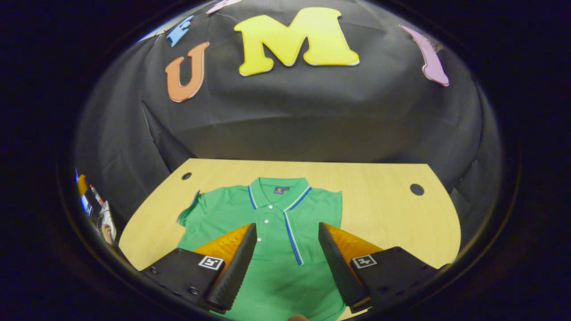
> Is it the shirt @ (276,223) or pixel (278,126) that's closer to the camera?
the shirt @ (276,223)
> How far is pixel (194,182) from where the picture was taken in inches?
18.4 inches
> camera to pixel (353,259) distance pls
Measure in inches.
2.6 inches
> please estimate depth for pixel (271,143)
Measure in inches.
19.3 inches
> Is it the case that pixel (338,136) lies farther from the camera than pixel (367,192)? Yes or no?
yes
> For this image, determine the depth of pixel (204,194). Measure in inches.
15.5 inches
